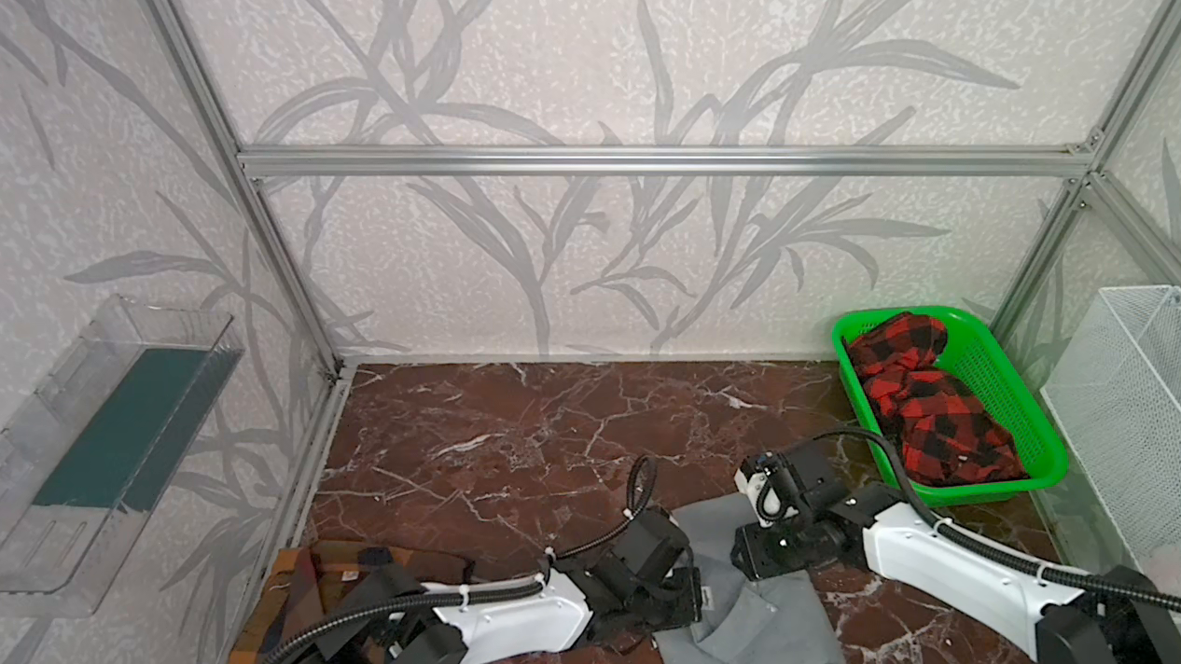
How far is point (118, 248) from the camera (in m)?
0.778
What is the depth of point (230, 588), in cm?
98.9
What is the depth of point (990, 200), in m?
1.050
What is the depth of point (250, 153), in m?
0.964
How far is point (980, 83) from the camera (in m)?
0.914
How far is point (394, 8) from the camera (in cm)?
83.9
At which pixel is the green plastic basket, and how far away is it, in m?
(975, 356), 1.177 m
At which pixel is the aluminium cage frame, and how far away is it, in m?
(257, 163), 0.962 m
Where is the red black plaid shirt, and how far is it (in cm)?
(939, 432), 106.2 cm
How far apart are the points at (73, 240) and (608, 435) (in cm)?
72.4
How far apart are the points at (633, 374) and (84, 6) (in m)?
0.852
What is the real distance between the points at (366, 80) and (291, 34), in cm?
9.6
